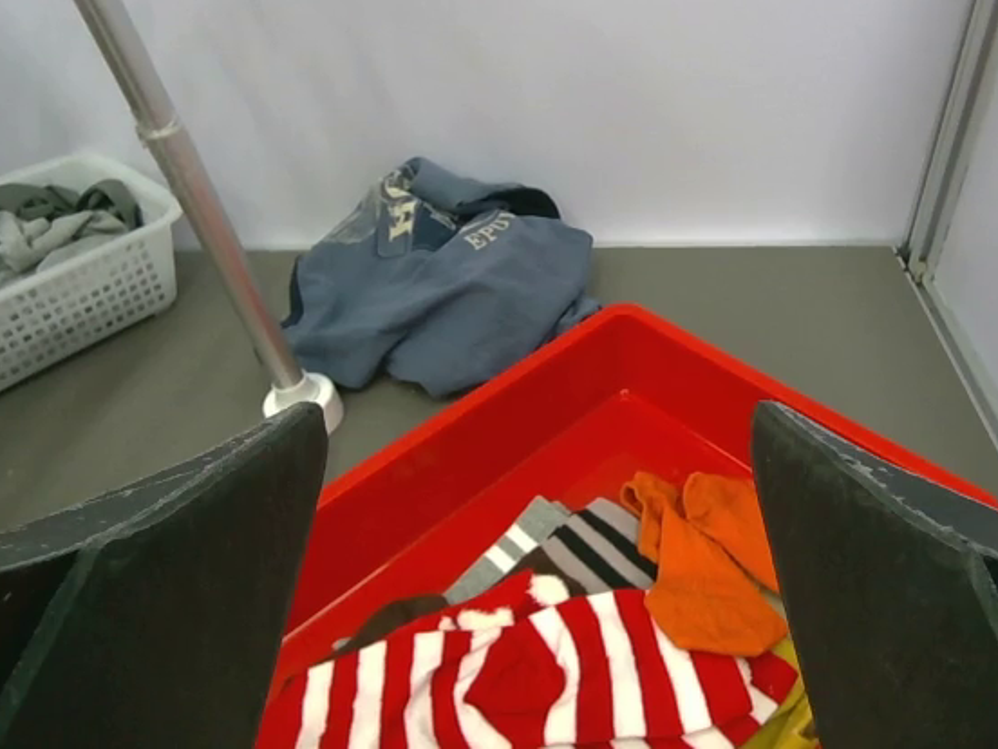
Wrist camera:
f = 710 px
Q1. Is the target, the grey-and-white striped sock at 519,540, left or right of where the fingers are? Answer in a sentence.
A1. To line up with the grey-and-white striped sock at 519,540, the gripper must shift left.

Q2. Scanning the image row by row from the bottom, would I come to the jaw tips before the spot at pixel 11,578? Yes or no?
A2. No.

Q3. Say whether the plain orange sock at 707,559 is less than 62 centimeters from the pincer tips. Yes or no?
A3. yes

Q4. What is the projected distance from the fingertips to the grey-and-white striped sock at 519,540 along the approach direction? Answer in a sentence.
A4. For the fingertips to be even with the grey-and-white striped sock at 519,540, the arm must advance 0.105 meters.

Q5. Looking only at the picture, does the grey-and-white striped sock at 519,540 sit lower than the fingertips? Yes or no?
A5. Yes.

